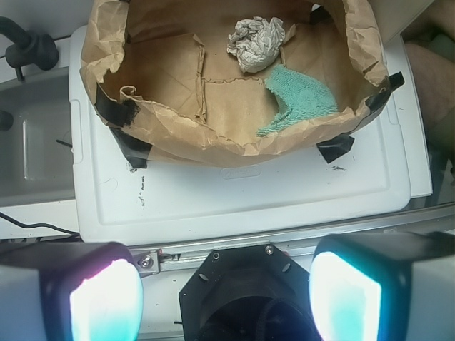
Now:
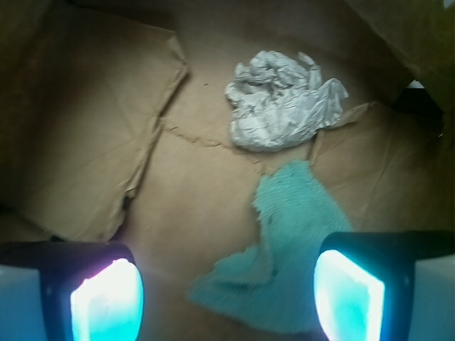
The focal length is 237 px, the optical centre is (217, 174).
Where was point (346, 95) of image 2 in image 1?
[282, 22]
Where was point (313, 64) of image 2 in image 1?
[262, 18]
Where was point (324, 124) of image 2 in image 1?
[280, 41]
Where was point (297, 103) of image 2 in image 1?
[263, 34]
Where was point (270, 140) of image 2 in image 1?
[260, 58]
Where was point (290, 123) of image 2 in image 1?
[264, 45]
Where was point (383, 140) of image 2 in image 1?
[313, 40]
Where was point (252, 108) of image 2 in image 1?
[245, 47]
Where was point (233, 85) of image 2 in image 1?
[229, 48]
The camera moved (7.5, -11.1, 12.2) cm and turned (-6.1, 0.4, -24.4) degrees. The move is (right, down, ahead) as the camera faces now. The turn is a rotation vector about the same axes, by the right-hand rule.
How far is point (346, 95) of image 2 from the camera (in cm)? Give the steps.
Same point in image 1: (282, 22)
Lens distortion: too large to triangulate
Depth ≈ 11.9 cm
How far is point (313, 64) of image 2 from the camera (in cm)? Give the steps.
Same point in image 1: (262, 18)
Lens distortion: too large to triangulate
Depth ≈ 13.2 cm
